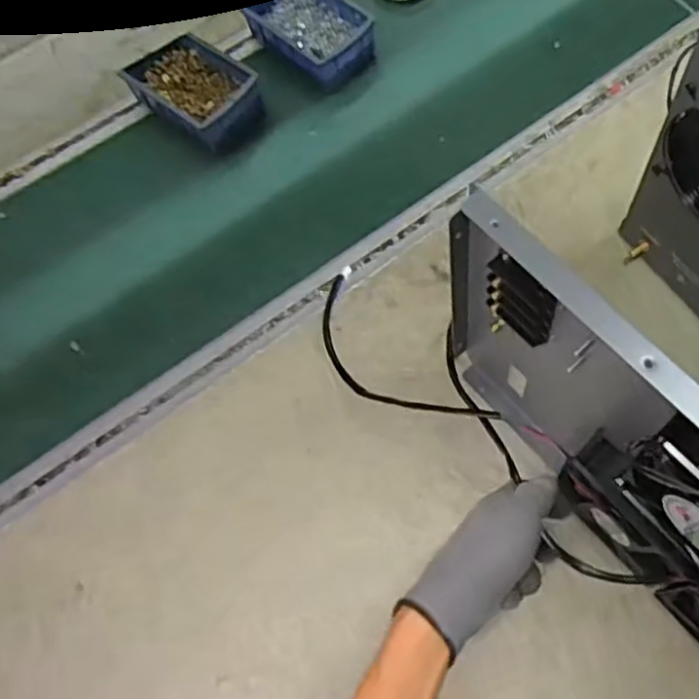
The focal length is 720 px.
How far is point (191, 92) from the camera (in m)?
0.82
